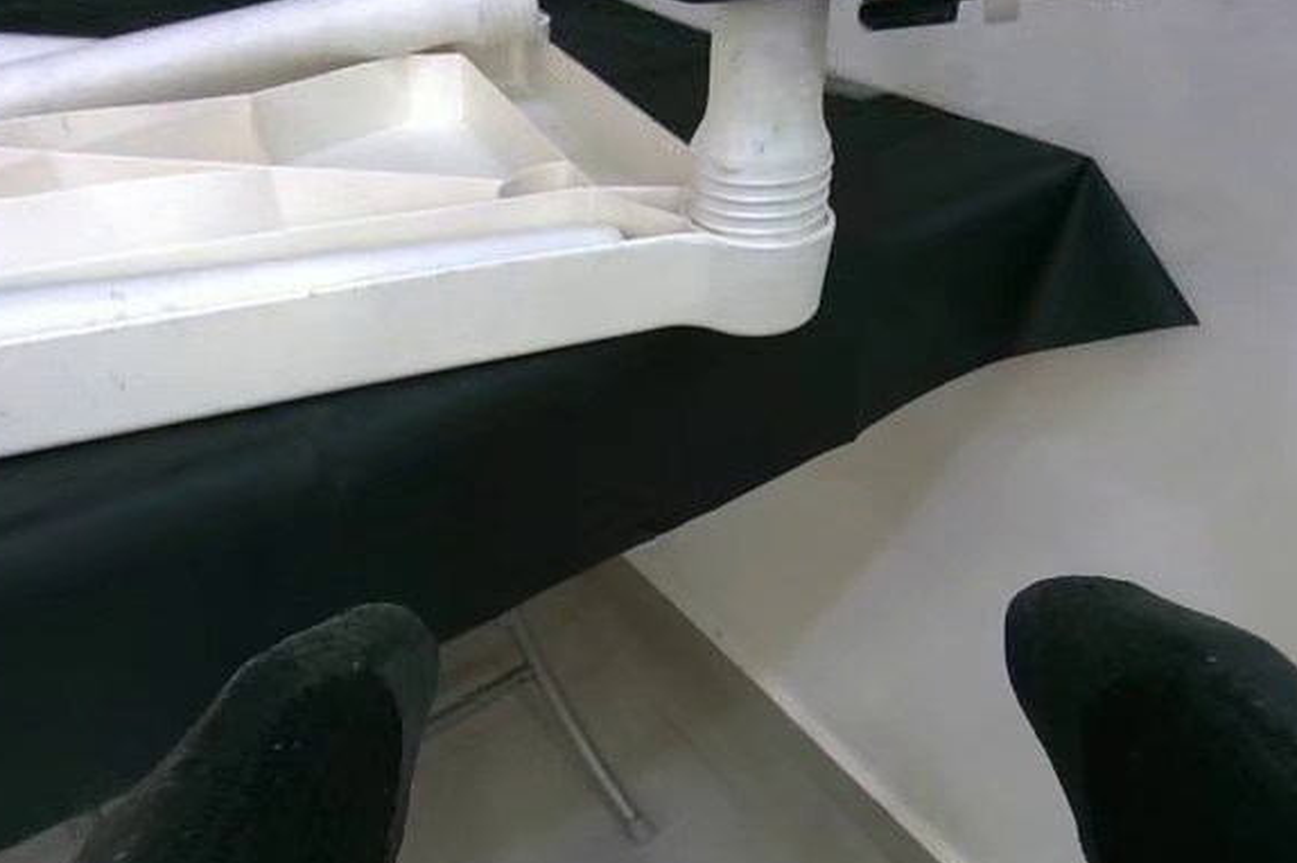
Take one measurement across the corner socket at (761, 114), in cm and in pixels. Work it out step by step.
True size: about 4.0 cm
Opposite edges: (707, 113), (824, 117)
Apparent size = sqrt((824 - 707)^2 + (117 - 113)^2) = 117 px
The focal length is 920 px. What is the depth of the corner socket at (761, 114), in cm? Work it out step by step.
Depth = focal length * true size / apparent size = 920 * 4.0 / 117 = 31.5 cm
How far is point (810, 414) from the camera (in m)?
0.423
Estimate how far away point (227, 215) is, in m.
0.345
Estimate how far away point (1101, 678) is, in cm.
8.2
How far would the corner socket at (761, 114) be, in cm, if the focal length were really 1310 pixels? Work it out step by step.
Depth = focal length * true size / apparent size = 1310 * 4.0 / 117 = 44.8 cm
